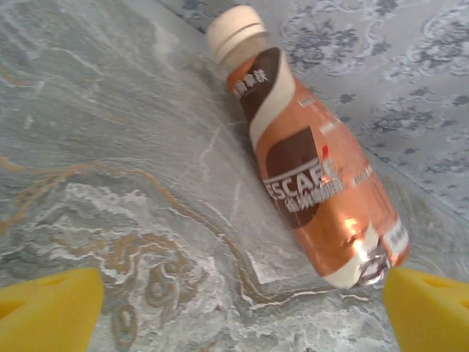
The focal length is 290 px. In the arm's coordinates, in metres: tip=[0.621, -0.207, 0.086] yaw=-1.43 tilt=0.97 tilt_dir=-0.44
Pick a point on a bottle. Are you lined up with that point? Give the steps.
Bottle: pixel (315, 183)
Spot straight below the gripper: (166, 280)
Gap right in the picture ≈ 0.055 m
Gap up in the picture ≈ 0.047 m
Picture right, in the arm's axes = (cos(yaw), sin(yaw)) = (cos(-1.43), sin(-1.43)) = (0.140, -0.990)
Picture up, in the arm's axes = (-sin(yaw), cos(yaw)) = (0.990, 0.140)
Move = gap right × picture right + gap up × picture up = 0.055 × (0.140, -0.990) + 0.047 × (0.990, 0.140) = (0.054, -0.048) m
Target = tip + move = (0.621, -0.207) + (0.054, -0.048) = (0.675, -0.255) m
Length of the move = √(0.054² + (-0.048)²) = 0.072 m
Lined up (within 0.02 m)? 0.072 ≥ 0.02, so no
